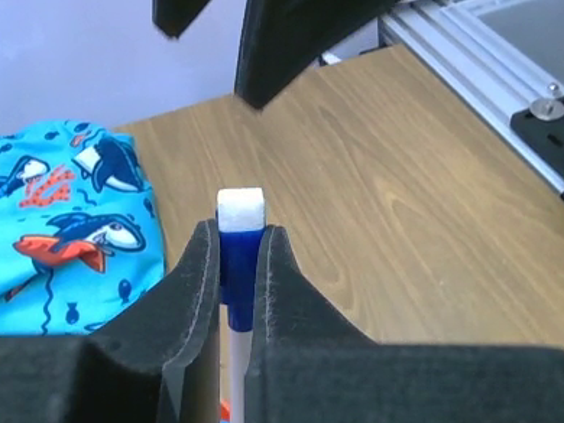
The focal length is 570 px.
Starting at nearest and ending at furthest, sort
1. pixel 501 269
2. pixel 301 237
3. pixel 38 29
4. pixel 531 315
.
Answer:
pixel 531 315
pixel 501 269
pixel 301 237
pixel 38 29

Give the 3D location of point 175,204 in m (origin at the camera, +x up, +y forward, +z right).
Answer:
(0.006, 0.473, -0.089)

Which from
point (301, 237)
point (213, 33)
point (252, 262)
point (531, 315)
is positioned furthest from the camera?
point (213, 33)

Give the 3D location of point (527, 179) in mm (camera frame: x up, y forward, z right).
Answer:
(26, 458, 198)

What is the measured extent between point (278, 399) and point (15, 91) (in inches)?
23.03

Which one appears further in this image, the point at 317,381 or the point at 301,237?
the point at 301,237

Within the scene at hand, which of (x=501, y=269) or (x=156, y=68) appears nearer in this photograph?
(x=501, y=269)

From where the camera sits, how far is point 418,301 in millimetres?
395

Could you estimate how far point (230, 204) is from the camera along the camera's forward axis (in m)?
0.139

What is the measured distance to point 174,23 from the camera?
0.773 feet

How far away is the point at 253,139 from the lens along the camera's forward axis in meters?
0.519

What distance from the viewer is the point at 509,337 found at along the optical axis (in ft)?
1.219

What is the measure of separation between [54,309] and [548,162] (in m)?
0.394

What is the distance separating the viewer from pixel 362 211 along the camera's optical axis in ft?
1.479

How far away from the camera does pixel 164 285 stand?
102mm

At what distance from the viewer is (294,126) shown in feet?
1.727

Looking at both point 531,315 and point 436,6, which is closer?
point 531,315

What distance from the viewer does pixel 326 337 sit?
0.259 ft

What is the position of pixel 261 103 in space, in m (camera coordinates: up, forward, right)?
(0.038, 0.194, -0.007)

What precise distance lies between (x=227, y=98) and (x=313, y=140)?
0.109 metres

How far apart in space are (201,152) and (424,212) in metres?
0.203

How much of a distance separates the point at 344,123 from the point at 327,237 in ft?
0.444

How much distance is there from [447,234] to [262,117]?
209 millimetres
